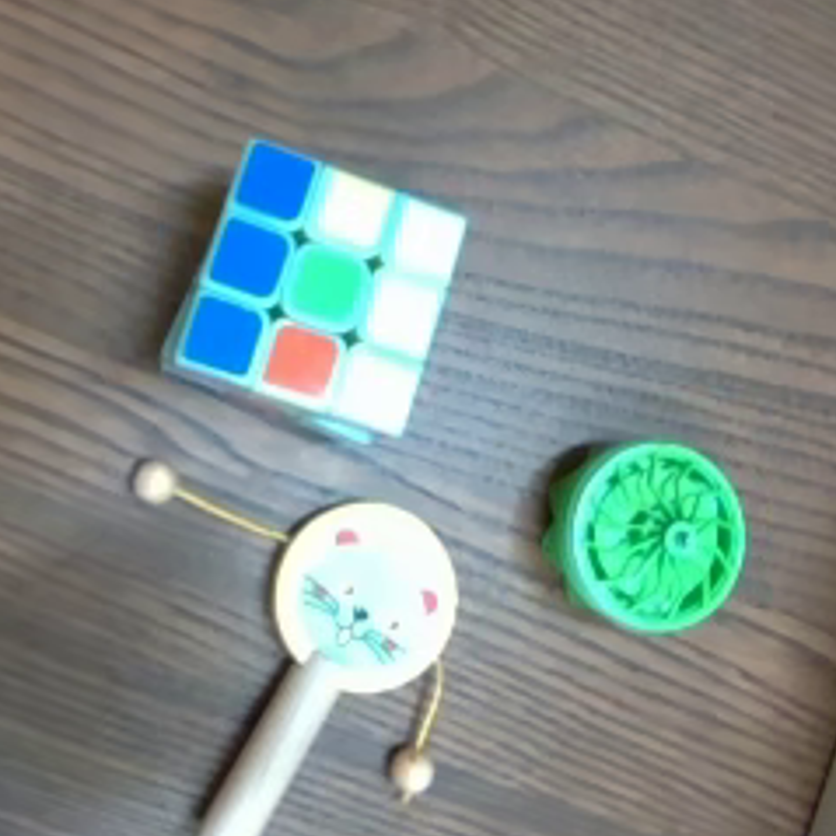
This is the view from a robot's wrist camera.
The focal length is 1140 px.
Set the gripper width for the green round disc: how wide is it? 55 millimeters
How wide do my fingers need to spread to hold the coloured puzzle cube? 55 millimeters
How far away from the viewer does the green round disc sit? 309 millimeters
